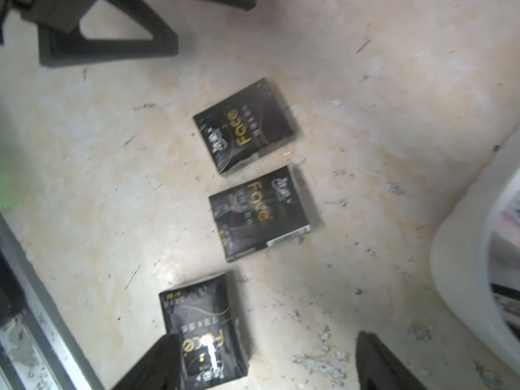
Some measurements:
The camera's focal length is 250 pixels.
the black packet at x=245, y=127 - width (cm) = 5.9
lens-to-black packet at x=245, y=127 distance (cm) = 18.0
